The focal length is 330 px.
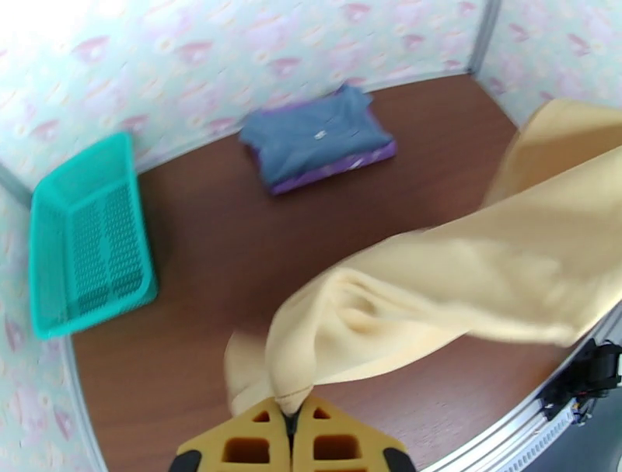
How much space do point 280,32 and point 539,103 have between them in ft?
2.082

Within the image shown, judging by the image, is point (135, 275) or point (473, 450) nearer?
point (473, 450)

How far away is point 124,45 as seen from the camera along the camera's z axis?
397 millimetres

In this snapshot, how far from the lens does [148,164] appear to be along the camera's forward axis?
63.0 centimetres

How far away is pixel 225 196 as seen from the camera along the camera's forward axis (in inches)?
22.81

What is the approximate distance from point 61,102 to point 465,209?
76.1cm

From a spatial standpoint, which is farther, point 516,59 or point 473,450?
point 516,59

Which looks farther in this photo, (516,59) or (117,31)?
(516,59)

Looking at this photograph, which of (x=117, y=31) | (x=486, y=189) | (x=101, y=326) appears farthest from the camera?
(x=486, y=189)

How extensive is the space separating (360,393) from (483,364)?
0.206 metres

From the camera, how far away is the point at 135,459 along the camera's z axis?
0.398m

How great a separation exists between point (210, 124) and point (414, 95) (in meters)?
0.465

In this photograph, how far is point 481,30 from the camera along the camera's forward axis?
593mm

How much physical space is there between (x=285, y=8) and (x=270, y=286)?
0.482 meters

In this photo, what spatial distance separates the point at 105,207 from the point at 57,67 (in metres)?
0.318

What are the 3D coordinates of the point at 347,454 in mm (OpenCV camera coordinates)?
(12, 51, 66)

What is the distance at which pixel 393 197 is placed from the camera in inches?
21.91

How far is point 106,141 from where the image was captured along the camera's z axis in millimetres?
527

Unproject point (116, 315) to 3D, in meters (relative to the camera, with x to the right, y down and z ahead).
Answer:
(-0.320, 0.124, 0.502)

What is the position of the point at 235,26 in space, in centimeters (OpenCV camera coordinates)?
(-10.6, -37.5, 45.7)

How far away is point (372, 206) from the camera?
55.1cm

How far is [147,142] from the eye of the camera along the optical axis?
598mm

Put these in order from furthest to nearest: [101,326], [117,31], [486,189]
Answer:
1. [486,189]
2. [101,326]
3. [117,31]
